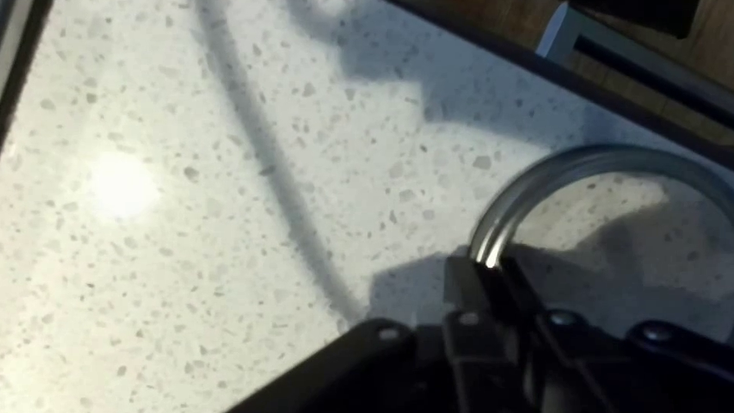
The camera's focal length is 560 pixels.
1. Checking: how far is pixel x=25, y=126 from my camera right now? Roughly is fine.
163 millimetres.
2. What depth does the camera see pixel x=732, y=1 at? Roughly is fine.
1086 millimetres.
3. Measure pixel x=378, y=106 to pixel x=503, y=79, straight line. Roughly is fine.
39 millimetres.
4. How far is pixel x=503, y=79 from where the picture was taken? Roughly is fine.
173 millimetres.
